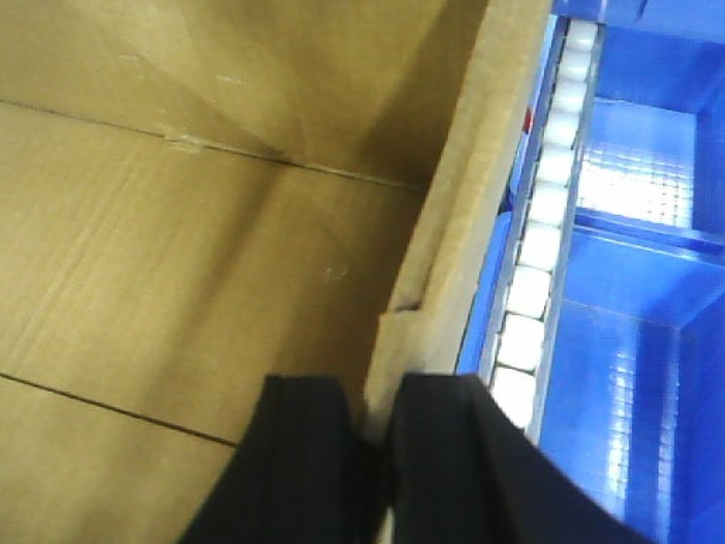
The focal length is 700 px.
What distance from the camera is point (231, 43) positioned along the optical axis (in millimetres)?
290

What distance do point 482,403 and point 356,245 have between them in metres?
0.237

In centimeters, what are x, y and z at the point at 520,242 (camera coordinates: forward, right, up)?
(45.9, 10.4, 2.0)

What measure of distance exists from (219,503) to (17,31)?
12.71 inches

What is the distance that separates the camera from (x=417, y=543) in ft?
0.256

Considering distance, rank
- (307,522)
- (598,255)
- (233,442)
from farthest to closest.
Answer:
(598,255)
(233,442)
(307,522)

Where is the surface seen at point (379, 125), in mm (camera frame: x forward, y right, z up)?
(309, 8, 66)

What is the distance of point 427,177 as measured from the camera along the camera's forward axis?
0.336m

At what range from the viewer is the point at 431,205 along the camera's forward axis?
0.129 meters

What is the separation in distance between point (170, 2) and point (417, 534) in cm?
25.6

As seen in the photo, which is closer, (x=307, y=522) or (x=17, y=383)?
(x=307, y=522)

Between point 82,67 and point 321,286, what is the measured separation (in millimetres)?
159

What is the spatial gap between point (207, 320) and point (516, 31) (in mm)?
223

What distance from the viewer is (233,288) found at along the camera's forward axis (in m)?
0.333

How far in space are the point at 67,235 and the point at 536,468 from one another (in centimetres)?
31.8

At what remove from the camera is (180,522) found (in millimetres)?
291

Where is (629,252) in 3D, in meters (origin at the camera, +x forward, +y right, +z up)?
(0.853, 0.325, 0.025)

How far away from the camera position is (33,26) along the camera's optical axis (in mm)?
323

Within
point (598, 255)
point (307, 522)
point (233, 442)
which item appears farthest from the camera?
point (598, 255)

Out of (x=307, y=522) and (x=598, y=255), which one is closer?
(x=307, y=522)

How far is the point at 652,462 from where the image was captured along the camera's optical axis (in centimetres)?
90.0

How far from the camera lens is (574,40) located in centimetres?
55.2

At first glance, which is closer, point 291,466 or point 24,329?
point 291,466
